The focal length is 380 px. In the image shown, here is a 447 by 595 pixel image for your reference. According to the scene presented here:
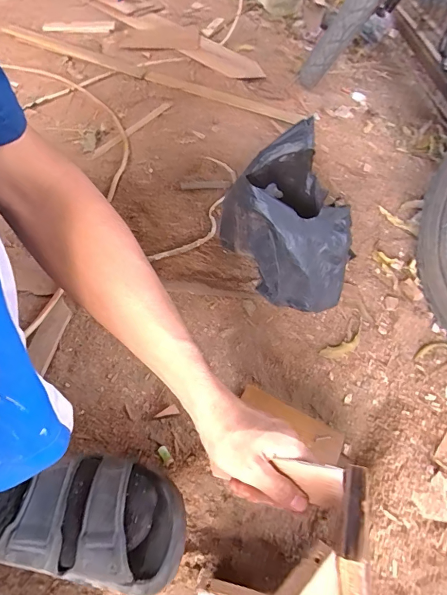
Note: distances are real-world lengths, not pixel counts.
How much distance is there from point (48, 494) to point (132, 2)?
1692 millimetres

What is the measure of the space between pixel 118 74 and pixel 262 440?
113.0 centimetres

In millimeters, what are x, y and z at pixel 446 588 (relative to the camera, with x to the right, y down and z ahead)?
(244, 318, 429)

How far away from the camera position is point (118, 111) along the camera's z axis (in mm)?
949

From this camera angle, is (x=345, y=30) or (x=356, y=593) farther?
(x=345, y=30)

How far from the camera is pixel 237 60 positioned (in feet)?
3.779

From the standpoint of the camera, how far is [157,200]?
2.471 ft

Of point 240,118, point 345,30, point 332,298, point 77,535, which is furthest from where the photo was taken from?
point 240,118

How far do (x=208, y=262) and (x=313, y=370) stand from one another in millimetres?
247

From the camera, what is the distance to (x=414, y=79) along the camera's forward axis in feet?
4.577

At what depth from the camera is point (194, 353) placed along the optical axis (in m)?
0.352

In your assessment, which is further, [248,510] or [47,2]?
[47,2]

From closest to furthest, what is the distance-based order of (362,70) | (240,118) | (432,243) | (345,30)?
(432,243), (345,30), (240,118), (362,70)

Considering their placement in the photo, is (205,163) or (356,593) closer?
(356,593)

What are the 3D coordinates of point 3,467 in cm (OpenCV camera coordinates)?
(-16.4, 12.7, 28.9)

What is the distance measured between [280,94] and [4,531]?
45.82 inches

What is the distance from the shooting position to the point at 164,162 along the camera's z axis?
0.841 metres

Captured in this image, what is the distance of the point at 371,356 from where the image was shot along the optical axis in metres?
0.586

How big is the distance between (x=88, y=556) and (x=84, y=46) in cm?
138.4

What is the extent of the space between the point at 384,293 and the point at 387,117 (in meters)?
0.677

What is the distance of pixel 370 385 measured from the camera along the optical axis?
21.95 inches

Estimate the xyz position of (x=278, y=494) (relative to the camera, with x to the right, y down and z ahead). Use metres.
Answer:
(0.049, 0.174, 0.346)

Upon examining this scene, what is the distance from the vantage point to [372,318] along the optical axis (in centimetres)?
63.5
